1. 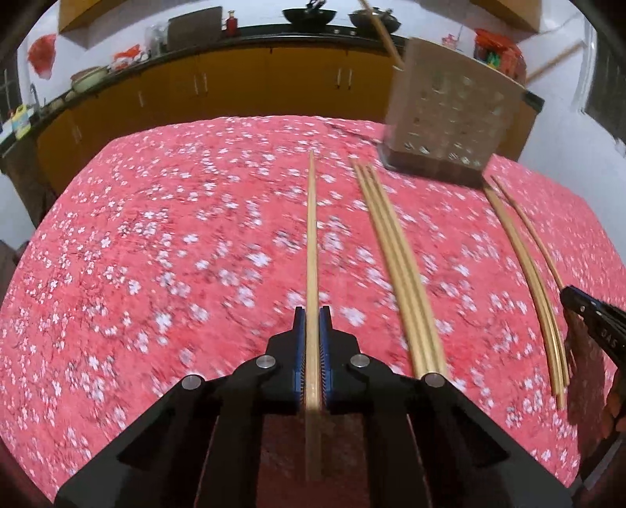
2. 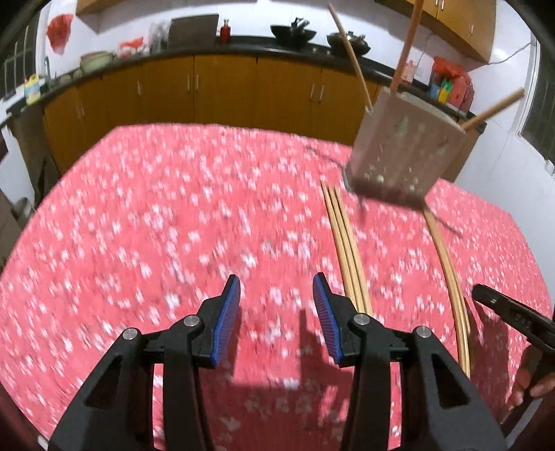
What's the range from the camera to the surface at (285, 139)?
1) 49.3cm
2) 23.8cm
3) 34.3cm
3) 34.3cm
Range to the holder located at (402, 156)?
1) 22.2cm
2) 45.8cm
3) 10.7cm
1) 22.2cm
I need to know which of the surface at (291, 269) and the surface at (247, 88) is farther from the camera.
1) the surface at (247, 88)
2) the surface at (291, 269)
1) the surface at (247, 88)
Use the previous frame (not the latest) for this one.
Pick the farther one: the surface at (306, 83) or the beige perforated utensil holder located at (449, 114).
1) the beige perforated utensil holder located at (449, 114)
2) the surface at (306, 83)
2) the surface at (306, 83)
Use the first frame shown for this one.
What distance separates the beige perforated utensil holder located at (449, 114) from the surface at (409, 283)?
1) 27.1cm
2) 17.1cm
2) 17.1cm
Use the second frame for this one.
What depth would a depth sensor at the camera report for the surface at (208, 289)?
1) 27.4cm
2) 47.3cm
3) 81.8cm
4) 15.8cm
4) 15.8cm
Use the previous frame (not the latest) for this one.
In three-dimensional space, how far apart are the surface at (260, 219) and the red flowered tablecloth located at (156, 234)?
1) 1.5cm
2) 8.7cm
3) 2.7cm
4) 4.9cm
2) 8.7cm
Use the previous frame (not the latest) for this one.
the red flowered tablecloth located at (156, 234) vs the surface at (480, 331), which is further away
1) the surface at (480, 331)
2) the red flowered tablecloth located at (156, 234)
2) the red flowered tablecloth located at (156, 234)
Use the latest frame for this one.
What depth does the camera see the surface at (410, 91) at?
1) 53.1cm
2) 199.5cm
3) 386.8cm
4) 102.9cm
4) 102.9cm
